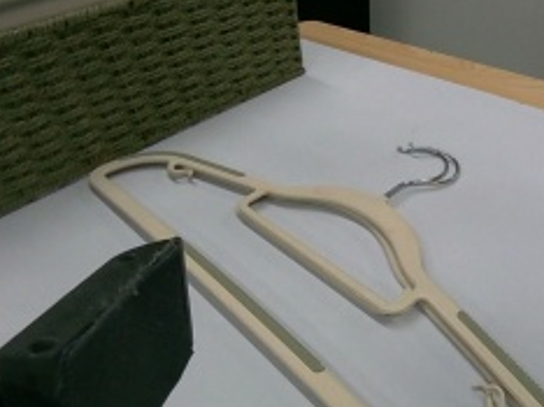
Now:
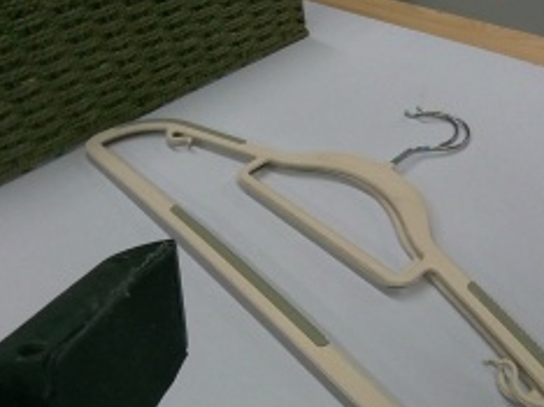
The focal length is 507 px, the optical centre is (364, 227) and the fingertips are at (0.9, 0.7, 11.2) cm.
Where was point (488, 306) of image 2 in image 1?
[477, 334]
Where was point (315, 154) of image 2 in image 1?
[311, 187]
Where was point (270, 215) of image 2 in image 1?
[268, 245]
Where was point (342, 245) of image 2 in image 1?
[338, 275]
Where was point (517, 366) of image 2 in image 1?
[504, 391]
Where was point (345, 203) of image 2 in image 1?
[340, 235]
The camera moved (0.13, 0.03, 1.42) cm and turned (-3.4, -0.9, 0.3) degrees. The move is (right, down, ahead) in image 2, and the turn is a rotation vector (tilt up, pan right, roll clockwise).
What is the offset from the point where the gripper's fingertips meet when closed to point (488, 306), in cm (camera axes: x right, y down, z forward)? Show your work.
Same point in image 1: (477, 334)
Lens distortion: small
Without the rotation = (477, 334) rotated by (3.4, 0.9, -0.3) degrees = (485, 303)
Parallax in x = 485 − 488 = -3 px, too small to triangulate
Depth by eye ≈ 25.6 cm
Right of the camera = (x − centre x) × depth ÷ focal length = (488 − 364) × 25.6 ÷ 507 = 6.3 cm
Down from the camera = (y − centre y) × depth ÷ focal length = (306 − 227) × 25.6 ÷ 507 = 4.0 cm
From the fingertips = (right, down, depth) − fingertips = (6.3, 4.0, 25.6) − (0.9, 0.7, 11.2) = (5.4, 3.3, 14.4) cm
Would the fingertips close on that exact spot? no
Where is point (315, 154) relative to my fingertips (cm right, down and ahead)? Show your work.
Same point in image 1: (311, 187)
Lens distortion: small
Without the rotation = (311, 187) rotated by (3.4, 0.9, -0.3) degrees = (318, 157)
Parallax in x = 318 − 315 = 3 px, too small to triangulate
Depth by eye ≈ 36.0 cm
Right of the camera = (x − centre x) × depth ÷ focal length = (315 − 364) × 36.0 ÷ 507 = -3.5 cm
Down from the camera = (y − centre y) × depth ÷ focal length = (154 − 227) × 36.0 ÷ 507 = -5.2 cm
From the fingertips = (right, down, depth) − fingertips = (-3.5, -5.2, 36.0) − (0.9, 0.7, 11.2) = (-4.4, -5.9, 24.8) cm
Would the fingertips close on that exact spot? no
